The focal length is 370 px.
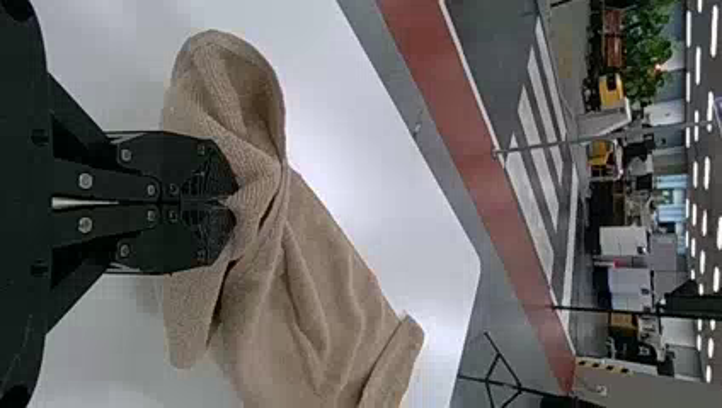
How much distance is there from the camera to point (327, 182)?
0.463 m

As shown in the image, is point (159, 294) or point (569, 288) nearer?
point (159, 294)

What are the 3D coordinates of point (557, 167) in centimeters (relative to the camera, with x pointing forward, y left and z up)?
(577.0, -308.7, 55.4)

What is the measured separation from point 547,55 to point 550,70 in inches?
10.43

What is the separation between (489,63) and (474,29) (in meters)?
0.411

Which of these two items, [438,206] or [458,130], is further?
[458,130]

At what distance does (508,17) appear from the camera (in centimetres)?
423.1

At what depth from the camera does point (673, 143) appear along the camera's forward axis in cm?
876.3

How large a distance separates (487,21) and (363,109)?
3736 millimetres

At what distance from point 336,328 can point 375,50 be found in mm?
1840

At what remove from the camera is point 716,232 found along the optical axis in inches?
312.61

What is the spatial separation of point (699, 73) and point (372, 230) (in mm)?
12469

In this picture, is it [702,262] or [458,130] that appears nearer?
[458,130]

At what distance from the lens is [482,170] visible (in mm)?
3194

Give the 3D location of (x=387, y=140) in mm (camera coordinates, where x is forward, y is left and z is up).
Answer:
(575, -41, 97)

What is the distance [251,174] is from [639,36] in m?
12.158

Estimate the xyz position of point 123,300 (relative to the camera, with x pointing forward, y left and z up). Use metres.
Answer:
(0.278, 0.181, -0.074)

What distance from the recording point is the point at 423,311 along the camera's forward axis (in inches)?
24.65

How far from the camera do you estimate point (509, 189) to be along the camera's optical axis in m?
3.785

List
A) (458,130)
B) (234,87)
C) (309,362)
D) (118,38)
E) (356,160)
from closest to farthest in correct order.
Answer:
(234,87)
(118,38)
(309,362)
(356,160)
(458,130)

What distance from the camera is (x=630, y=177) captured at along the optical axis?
28.123 feet

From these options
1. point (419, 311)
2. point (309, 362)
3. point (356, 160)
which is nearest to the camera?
point (309, 362)

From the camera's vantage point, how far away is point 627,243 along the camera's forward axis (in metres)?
7.336
